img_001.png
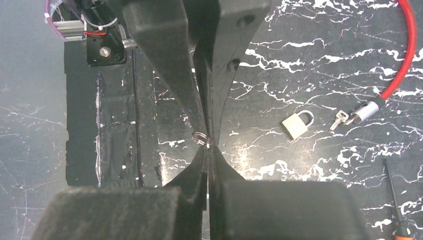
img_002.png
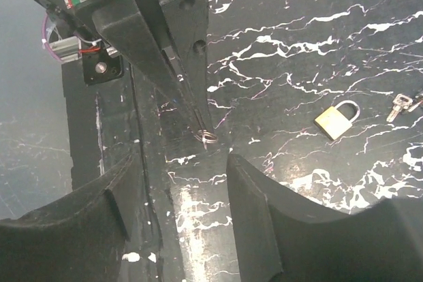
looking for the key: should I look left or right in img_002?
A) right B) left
A
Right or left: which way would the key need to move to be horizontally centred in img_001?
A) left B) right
A
